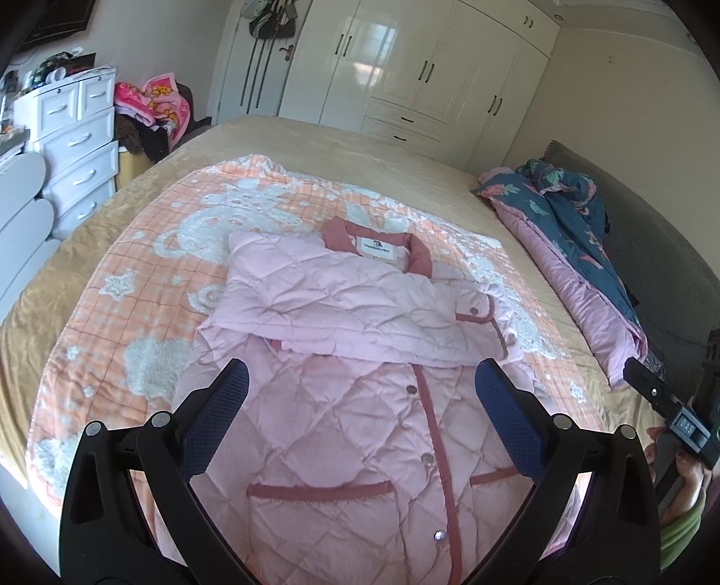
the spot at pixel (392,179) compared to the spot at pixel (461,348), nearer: The spot at pixel (461,348)
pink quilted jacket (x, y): (341,395)
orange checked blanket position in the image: (148,270)
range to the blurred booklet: Not in the image
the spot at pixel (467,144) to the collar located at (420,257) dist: 256.1 centimeters
